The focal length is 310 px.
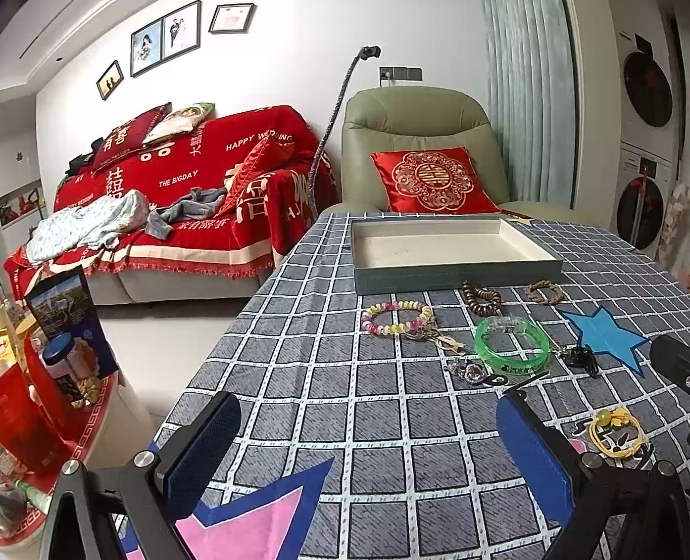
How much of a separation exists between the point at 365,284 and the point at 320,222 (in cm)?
33.4

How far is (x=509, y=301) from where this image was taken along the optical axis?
1.068 ft

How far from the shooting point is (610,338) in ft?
0.79

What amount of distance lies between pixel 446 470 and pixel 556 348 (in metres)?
0.18

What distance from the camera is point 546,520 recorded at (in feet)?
0.35

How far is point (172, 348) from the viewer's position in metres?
1.18

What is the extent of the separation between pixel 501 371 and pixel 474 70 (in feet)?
6.57

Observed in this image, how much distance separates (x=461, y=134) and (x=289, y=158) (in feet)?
2.74

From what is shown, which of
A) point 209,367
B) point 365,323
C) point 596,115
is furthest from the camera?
point 596,115

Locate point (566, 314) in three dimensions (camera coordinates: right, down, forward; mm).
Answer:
(261, 36, 290)

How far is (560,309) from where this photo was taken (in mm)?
302

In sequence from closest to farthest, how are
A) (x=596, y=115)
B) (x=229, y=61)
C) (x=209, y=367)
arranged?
(x=209, y=367)
(x=596, y=115)
(x=229, y=61)

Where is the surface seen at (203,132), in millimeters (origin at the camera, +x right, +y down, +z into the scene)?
(-863, -903, 1552)

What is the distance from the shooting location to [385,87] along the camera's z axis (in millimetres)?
1276

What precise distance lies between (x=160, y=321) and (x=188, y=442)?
1.60 metres

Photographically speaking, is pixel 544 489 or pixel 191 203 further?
pixel 191 203

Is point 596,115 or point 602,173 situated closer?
point 596,115

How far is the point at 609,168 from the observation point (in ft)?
3.03

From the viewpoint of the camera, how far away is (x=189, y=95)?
166.9 cm

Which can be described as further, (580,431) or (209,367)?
(209,367)

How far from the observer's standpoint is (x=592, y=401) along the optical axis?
0.18 meters

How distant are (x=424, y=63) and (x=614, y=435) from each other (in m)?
2.02

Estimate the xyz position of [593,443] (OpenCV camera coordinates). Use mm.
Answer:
(178, 115, 141)
